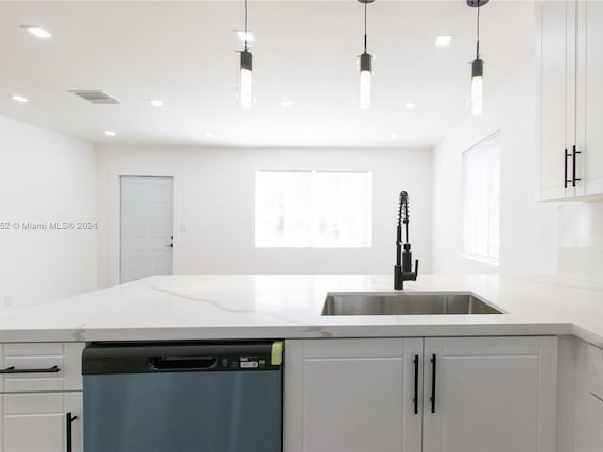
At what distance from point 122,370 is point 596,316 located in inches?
63.2

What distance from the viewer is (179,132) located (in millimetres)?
4674

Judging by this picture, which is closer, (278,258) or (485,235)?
(485,235)

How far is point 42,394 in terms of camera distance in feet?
3.35

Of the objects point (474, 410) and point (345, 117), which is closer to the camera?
point (474, 410)

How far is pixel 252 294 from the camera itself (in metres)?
1.48

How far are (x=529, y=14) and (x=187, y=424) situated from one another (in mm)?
2786

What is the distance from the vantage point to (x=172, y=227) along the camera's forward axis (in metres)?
5.61

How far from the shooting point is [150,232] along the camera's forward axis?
5609 mm

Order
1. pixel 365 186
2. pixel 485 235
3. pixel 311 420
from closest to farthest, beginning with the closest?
pixel 311 420, pixel 485 235, pixel 365 186

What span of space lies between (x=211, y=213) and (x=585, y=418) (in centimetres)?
523

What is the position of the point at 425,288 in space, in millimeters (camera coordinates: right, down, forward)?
(639, 321, 1678)

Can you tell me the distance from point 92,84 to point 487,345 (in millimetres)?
3671

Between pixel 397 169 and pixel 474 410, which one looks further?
pixel 397 169

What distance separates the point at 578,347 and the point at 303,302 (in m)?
0.94

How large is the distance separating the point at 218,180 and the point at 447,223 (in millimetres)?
3731

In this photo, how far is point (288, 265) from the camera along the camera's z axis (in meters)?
5.60

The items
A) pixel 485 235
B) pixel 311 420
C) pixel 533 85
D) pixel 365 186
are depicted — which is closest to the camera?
pixel 311 420

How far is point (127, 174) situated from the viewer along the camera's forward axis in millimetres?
5514

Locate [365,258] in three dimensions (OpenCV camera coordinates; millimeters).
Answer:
(1098, 554, 5550)

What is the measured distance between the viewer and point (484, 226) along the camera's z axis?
3651 mm

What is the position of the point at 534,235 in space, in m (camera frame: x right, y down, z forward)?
(1.85, 0.07, 2.59)

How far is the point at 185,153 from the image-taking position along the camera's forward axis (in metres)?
5.55
